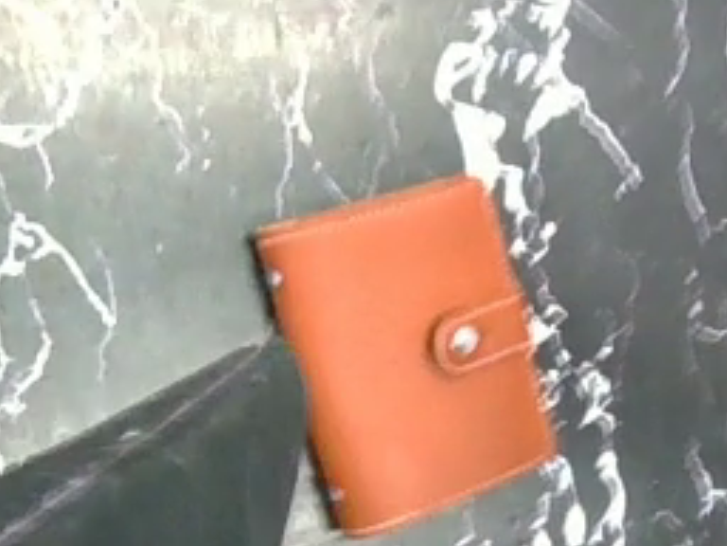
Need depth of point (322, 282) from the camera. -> 40.1 cm.
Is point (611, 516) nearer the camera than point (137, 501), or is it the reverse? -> Point (137, 501).
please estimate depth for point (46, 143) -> 39.0 cm.
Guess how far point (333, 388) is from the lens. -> 40.4 cm.
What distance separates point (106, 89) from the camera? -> 39.4 cm.
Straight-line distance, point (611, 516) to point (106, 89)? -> 23.3 cm.
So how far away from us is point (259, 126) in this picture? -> 41.0 cm.
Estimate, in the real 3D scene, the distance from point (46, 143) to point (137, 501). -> 28.9 cm.
